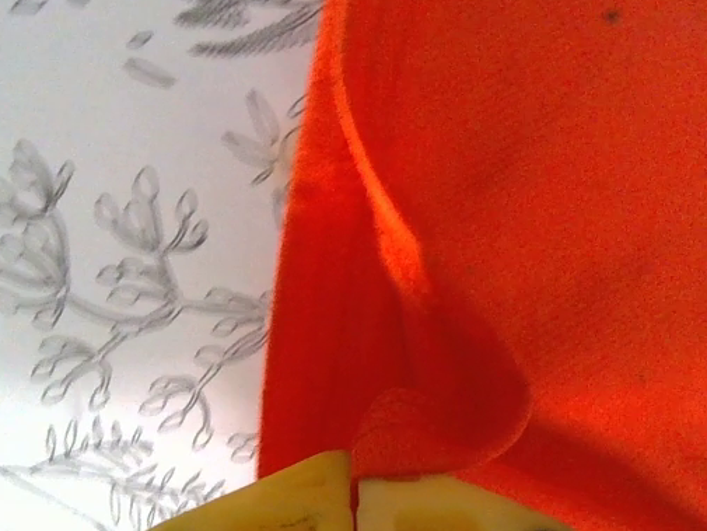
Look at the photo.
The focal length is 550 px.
Relative to the camera, the spot at x=58, y=311 sits at a depth of 0.111 m.
The picture puts the spot at x=598, y=507 at a depth of 0.123 m.
The distance from the camera to the spot at x=486, y=422 is 0.109 m.
From the spot at x=389, y=363 to the spot at x=486, y=422 it is 0.023 m.
